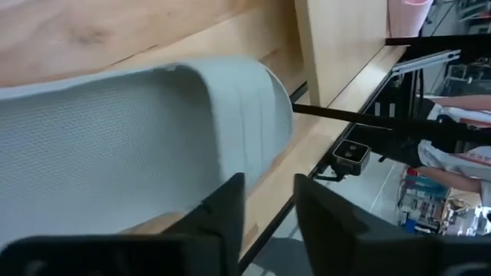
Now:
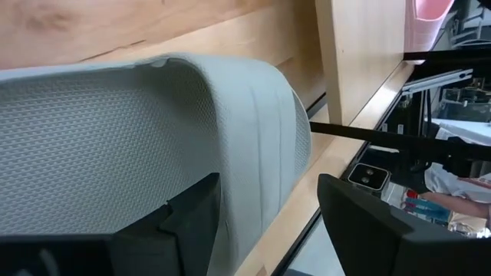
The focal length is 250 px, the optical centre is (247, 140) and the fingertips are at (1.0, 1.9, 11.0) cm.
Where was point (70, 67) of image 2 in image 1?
[108, 73]
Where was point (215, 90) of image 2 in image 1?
[210, 89]
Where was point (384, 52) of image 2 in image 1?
[363, 40]
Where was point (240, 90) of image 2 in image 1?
[229, 88]
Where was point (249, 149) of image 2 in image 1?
[236, 135]
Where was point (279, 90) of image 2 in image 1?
[261, 85]
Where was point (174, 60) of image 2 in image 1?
[181, 67]
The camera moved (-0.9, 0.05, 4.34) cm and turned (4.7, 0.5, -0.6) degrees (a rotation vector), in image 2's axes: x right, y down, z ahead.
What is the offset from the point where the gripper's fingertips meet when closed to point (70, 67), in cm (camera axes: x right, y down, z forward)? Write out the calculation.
In image 1: (108, 73)
Lens distortion: small
Corrected for the turn = (108, 73) rotated by (-4.7, -0.5, 0.6) degrees = (108, 93)
Parallax in x = 108 - 70 = 38 px
Pixels from centre = 108 - 247 = -139 px
Depth = (focal length × move right - pixels from centre × move ahead) / parallax = (250 × (-0.9) - (-139) × 4.34) / 38 = (-225 - (-603.26)) / 38 = 378.26 / 38 = 10.0 cm
Right of the camera ≈ -7.2 cm
Down from the camera ≈ -3.0 cm
Offset = (right, down, depth) - fingertips = (-7.2, -3.0, 10.0) - (1.0, 1.9, 11.0) = (-8.2, -4.9, -1.0) cm
Between the fingers? no
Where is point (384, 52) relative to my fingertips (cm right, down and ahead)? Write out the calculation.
In image 1: (363, 40)
Lens distortion: small
Corrected for the turn = (363, 40) rotated by (-4.7, -0.5, 0.6) degrees = (358, 65)
Parallax in x = 358 - 384 = -26 px
Pixels from centre = 358 - 247 = 111 px
Depth = (focal length × move right - pixels from centre × move ahead) / parallax = (250 × (-0.9) - 111 × 4.34) / (-26) = (-225 - 481.74) / (-26) = -706.74 / (-26) = 27.2 cm
Right of the camera ≈ 15.1 cm
Down from the camera ≈ -9.7 cm
Offset = (right, down, depth) - fingertips = (15.1, -9.7, 27.2) - (1.0, 1.9, 11.0) = (14.1, -11.6, 16.2) cm
Between the fingers? no
